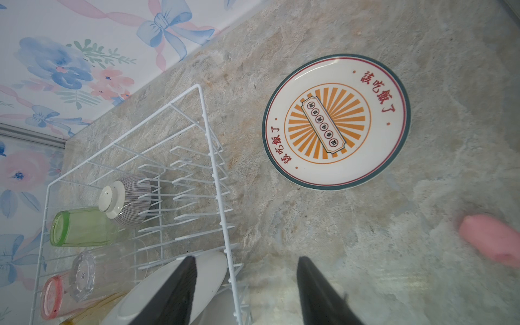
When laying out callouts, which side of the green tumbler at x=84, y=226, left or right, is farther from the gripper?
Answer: left
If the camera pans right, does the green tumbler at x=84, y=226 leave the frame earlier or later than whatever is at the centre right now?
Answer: earlier
